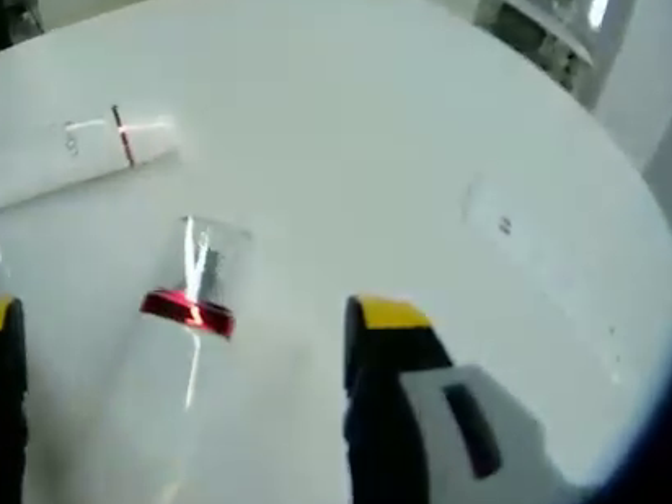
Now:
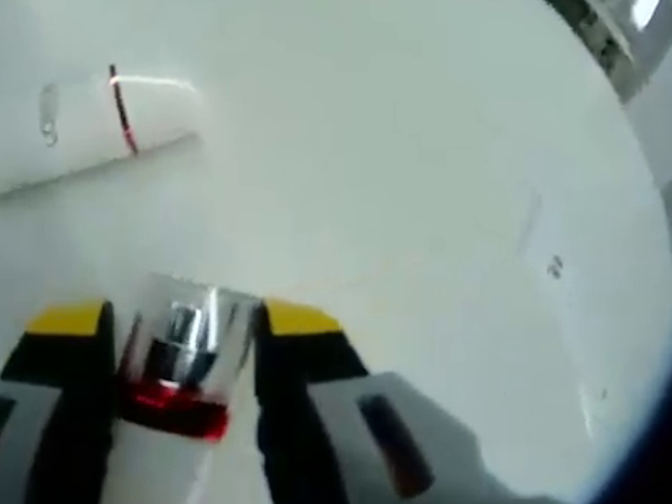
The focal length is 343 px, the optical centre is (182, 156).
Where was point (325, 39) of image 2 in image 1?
[272, 85]
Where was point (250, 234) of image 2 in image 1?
[222, 212]
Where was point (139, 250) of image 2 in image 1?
[138, 228]
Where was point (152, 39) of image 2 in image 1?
[140, 93]
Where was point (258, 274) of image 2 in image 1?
[232, 239]
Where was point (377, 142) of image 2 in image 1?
[318, 148]
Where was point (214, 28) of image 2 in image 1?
[186, 83]
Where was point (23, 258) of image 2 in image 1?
[45, 241]
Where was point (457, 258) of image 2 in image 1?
[402, 222]
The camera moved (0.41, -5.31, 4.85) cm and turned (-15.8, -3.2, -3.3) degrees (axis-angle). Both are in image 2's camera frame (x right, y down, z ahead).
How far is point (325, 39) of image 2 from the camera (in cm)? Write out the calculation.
In image 1: (272, 85)
Lens distortion: too large to triangulate
Depth ≈ 20.0 cm
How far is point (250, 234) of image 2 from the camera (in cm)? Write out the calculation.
In image 1: (222, 212)
Lens distortion: small
Corrected for the turn = (222, 212) rotated by (15.8, 3.2, 3.3) degrees = (241, 120)
Parallax in y = 120 - 234 = -114 px
Pixels from centre = 120 - 156 = -36 px
Depth = (focal length * move down - pixels from centre * move ahead) / parallax = (343 * (-5.31) - (-36) * 4.85) / (-114) = (-1821.33 - (-174.6)) / (-114) = -1646.73 / (-114) = 14.4 cm
